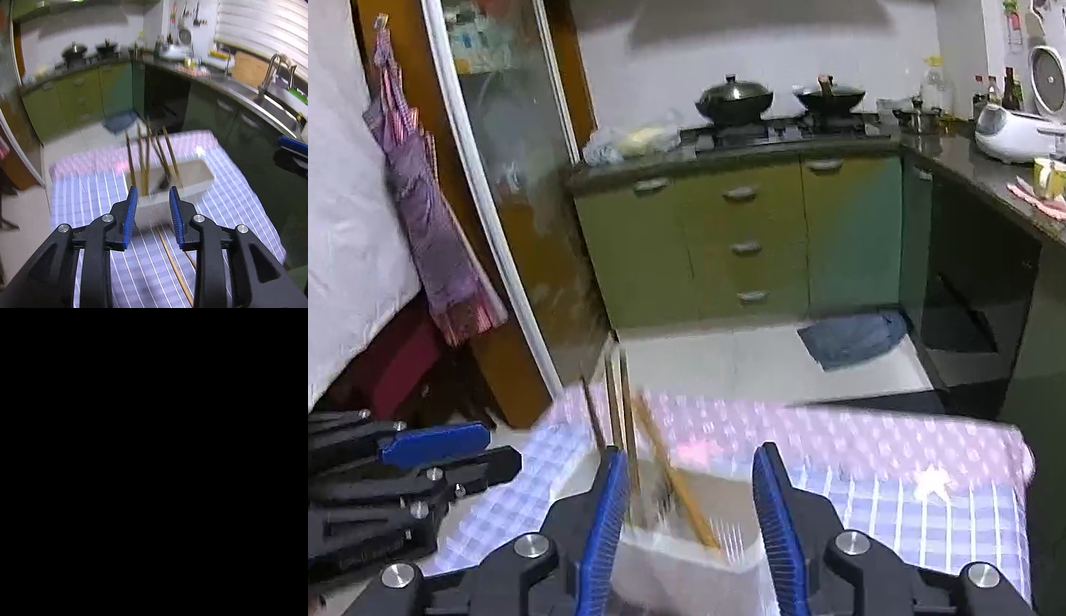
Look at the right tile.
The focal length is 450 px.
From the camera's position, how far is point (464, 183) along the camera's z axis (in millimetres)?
1137

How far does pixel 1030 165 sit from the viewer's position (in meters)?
1.048

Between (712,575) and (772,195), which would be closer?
(712,575)

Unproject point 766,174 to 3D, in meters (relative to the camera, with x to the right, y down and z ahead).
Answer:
(0.289, -0.496, 1.600)

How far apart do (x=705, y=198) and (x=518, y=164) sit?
2.294 ft

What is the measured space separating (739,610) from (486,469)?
195 millimetres

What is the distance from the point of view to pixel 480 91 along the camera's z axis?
44.76 inches

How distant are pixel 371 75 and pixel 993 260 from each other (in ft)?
5.912

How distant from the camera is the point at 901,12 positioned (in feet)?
5.327

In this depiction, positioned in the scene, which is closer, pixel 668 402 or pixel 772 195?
pixel 668 402

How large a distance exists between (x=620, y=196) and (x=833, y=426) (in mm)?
1397

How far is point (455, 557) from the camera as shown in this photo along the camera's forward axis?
0.396m

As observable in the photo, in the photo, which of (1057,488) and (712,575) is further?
(1057,488)

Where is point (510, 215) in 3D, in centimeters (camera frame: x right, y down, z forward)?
(-53.8, -28.9, 128.8)

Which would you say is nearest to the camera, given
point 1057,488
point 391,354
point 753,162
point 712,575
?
point 712,575

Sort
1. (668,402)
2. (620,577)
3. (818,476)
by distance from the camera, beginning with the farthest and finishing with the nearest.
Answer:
(668,402)
(818,476)
(620,577)

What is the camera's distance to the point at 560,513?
8.9 centimetres

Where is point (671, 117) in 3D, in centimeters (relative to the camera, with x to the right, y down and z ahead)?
(-6.3, -84.2, 185.5)

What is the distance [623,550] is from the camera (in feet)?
0.820

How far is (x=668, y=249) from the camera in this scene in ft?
5.887

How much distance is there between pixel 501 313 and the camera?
1340mm

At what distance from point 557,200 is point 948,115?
1776 mm

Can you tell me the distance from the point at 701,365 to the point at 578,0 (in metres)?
1.815
